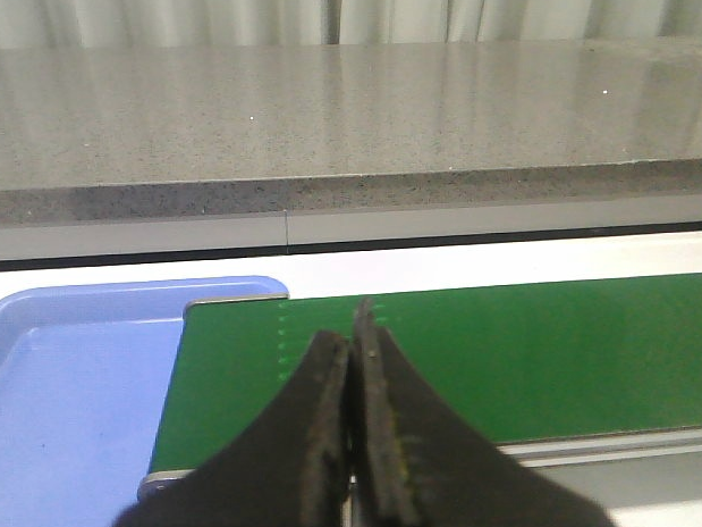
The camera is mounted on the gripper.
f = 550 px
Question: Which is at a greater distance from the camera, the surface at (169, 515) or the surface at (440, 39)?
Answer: surface at (440, 39)

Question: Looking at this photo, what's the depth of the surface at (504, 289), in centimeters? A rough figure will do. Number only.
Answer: 44

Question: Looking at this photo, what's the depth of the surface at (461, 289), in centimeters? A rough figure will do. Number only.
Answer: 45

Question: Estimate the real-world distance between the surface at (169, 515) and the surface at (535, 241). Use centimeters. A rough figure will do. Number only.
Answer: 62

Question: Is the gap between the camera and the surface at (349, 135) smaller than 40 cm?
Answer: No.

